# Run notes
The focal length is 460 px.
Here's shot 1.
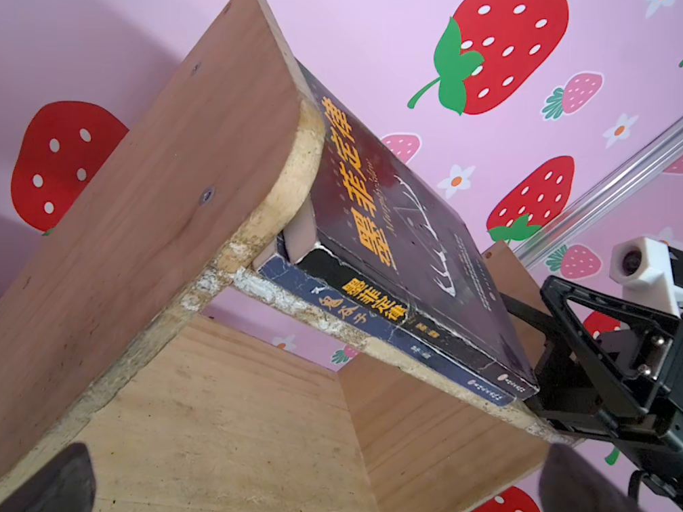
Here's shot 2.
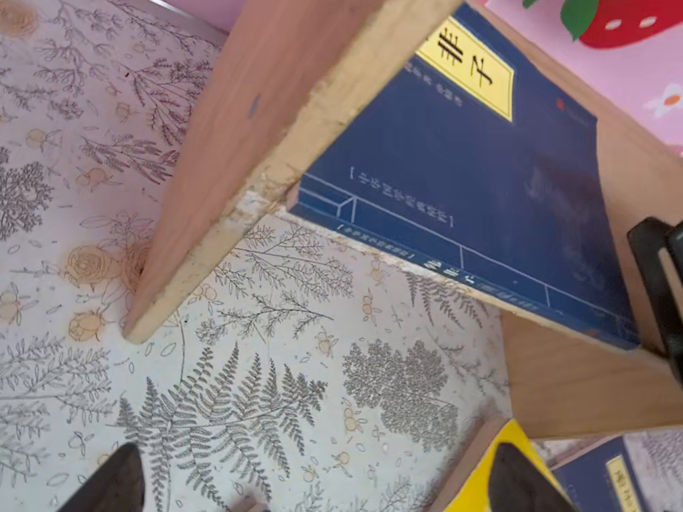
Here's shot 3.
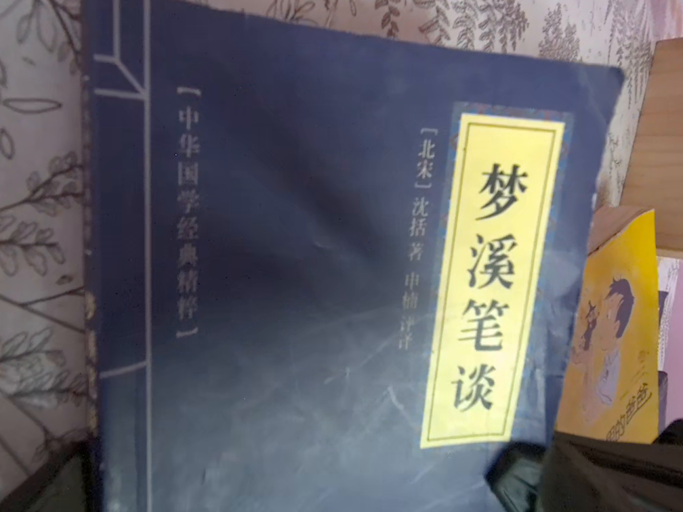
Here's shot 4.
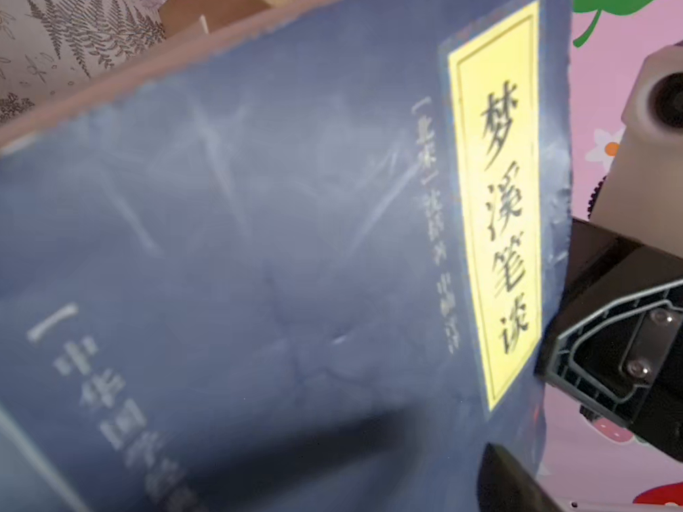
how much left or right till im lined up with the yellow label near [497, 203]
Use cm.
4.1 centimeters right
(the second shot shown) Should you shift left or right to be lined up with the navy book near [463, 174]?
right
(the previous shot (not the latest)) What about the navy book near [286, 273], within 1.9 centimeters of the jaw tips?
no
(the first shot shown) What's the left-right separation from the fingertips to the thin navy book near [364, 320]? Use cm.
2.2 centimeters right
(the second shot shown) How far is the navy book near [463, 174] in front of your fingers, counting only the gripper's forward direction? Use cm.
11.6 centimeters
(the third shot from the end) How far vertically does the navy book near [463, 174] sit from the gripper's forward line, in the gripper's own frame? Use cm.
1.3 centimeters up
